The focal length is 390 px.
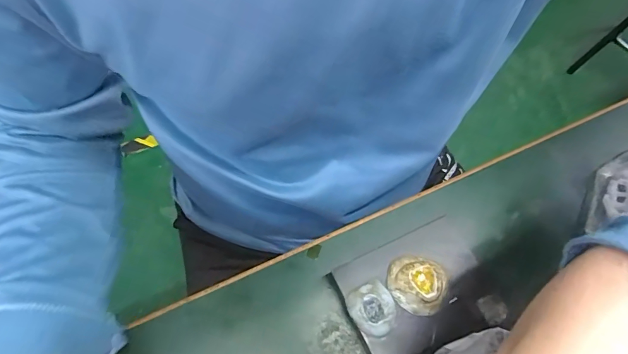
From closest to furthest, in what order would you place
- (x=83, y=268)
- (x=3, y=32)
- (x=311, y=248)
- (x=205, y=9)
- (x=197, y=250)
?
(x=205, y=9) < (x=3, y=32) < (x=83, y=268) < (x=311, y=248) < (x=197, y=250)

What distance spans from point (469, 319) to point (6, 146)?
354mm

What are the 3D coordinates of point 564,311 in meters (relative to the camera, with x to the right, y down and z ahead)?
(0.086, 0.046, 0.133)

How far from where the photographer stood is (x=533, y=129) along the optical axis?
1344 millimetres

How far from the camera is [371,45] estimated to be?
230mm

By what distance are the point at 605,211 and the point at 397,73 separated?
0.228 m

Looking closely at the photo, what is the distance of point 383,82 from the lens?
0.855 ft

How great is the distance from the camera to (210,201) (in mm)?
401

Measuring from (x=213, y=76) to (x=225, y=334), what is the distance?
0.187 m

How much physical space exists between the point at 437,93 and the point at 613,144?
35.6 cm

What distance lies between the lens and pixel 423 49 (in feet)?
0.799

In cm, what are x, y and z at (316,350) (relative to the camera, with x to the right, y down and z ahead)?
(0.2, 12.7, 28.3)

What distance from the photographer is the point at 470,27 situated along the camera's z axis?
233mm

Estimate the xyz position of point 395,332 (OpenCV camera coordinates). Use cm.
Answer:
(5.7, 10.9, 26.9)

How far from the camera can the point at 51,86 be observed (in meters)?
0.261

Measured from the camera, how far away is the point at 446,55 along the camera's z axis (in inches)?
9.79

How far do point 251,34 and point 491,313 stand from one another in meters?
0.239

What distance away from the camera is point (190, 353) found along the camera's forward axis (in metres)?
0.280

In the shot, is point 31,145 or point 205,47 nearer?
point 205,47

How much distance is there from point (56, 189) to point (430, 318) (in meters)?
0.285

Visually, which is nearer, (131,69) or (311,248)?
(131,69)

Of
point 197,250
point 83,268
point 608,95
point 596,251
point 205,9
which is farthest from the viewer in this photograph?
point 608,95

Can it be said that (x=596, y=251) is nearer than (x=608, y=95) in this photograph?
Yes
